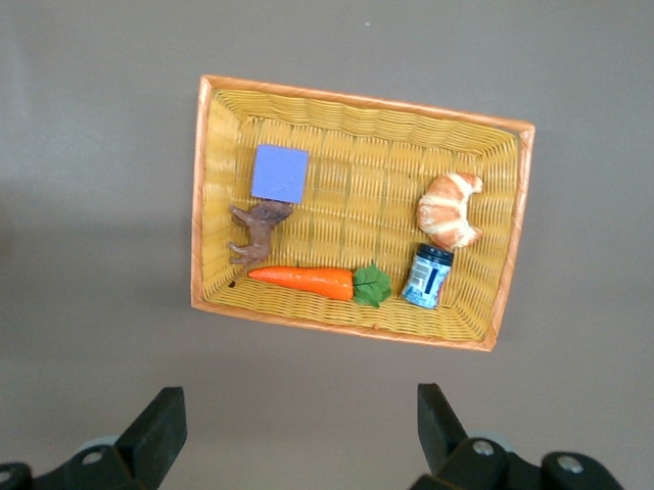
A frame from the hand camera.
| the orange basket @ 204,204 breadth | 39.6 cm |
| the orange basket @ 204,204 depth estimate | 48.0 cm |
